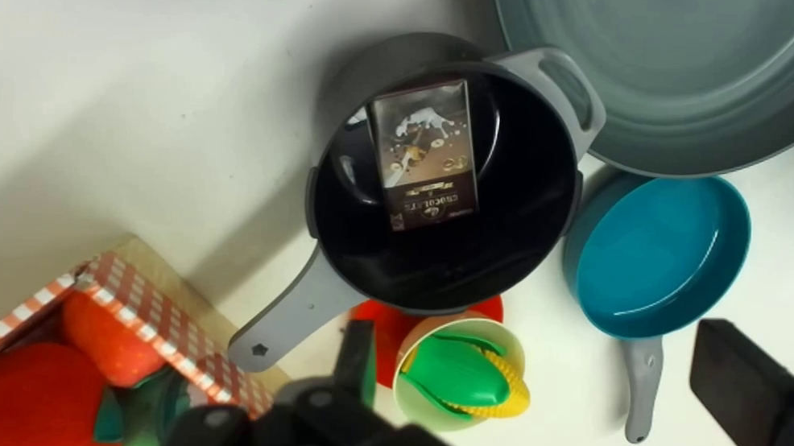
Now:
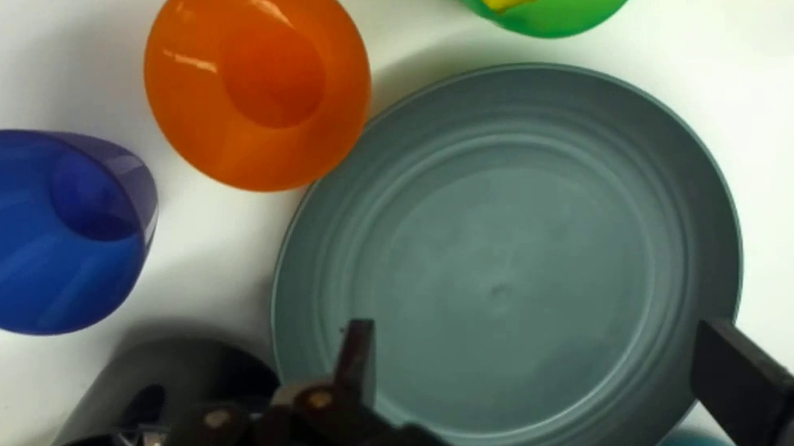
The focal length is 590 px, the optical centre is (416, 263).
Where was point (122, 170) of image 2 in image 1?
out of view
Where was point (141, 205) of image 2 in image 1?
out of view
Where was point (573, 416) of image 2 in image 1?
[793, 55]
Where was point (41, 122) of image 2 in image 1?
out of view
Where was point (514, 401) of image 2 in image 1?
[729, 52]
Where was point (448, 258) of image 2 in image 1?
out of view
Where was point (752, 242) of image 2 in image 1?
out of view
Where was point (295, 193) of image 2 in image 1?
out of view
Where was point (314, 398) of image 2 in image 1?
on the gripper
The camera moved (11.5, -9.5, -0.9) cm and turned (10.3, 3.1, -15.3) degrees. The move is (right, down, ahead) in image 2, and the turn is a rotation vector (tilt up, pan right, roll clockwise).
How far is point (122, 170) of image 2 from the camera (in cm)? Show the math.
Same point in image 1: out of view, so can't triangulate
Depth by eye ≈ 23.3 cm
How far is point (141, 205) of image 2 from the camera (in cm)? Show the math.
Same point in image 1: out of view, so can't triangulate
Depth by eye ≈ 23.6 cm
